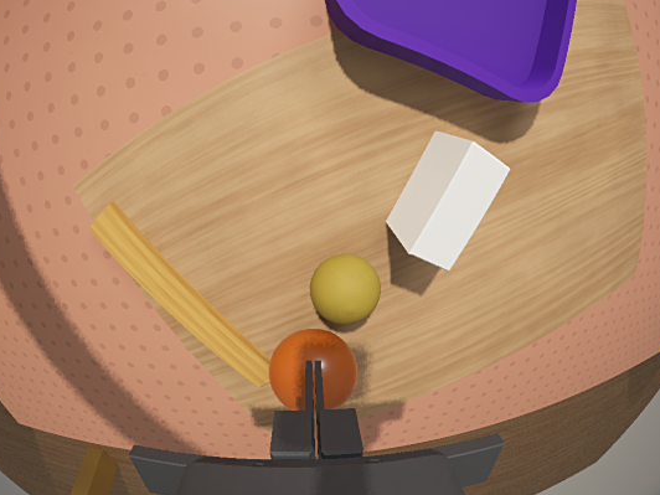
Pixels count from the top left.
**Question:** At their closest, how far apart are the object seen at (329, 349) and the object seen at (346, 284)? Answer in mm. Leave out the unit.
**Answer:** 13

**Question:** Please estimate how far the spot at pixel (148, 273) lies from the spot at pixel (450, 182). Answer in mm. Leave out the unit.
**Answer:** 176

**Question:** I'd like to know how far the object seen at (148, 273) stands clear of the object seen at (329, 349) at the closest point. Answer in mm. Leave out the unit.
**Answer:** 11

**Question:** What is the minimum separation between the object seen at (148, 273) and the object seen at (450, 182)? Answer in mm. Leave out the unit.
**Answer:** 121

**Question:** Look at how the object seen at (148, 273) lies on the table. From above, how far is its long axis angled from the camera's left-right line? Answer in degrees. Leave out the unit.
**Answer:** 56

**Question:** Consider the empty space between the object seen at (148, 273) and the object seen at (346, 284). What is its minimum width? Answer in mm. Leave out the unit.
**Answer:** 63

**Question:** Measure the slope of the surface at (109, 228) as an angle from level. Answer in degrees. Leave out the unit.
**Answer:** 0

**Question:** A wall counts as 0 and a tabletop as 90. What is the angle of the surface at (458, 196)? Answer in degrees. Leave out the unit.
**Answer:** 90

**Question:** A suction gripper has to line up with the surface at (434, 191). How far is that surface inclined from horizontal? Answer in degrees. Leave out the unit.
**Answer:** 90

